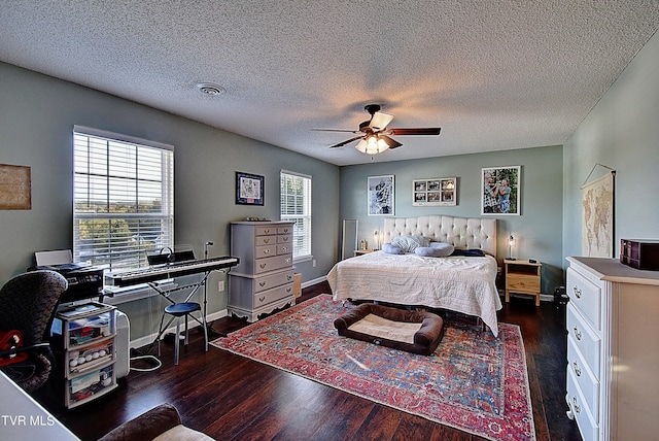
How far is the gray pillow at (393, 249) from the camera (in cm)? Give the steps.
Edges: (382, 245), (404, 254)
Physical size ~ 40.3 cm
Size in pixels = sqrt((404 - 382)**2 + (254 - 245)**2) = 24 px
Focal length ~ 300 px
Distance = focal length * physical size / size in pixels = 300 * 40.3 / 24 = 503.8 cm
